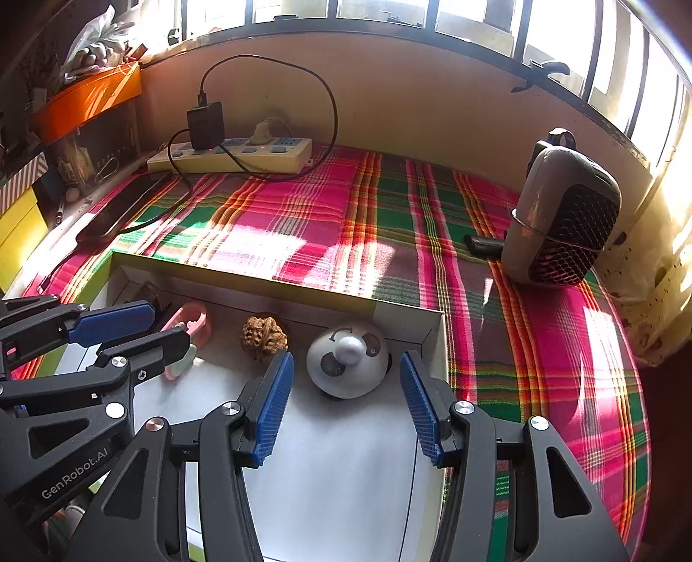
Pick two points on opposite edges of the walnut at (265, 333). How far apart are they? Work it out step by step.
Real size ≈ 2.3 cm
Edges: (243, 347), (280, 325)
Size in pixels = √((280 - 243)² + (347 - 325)²) = 43 px
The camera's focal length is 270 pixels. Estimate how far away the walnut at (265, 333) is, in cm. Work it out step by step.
Depth = focal length × real size / size in pixels = 270 × 2.3 / 43 = 14.4 cm
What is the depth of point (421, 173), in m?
0.344
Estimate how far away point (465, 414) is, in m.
0.071
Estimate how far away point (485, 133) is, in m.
0.317
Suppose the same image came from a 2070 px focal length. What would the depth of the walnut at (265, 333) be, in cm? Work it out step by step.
Depth = focal length × real size / size in pixels = 2070 × 2.3 / 43 = 110.7 cm
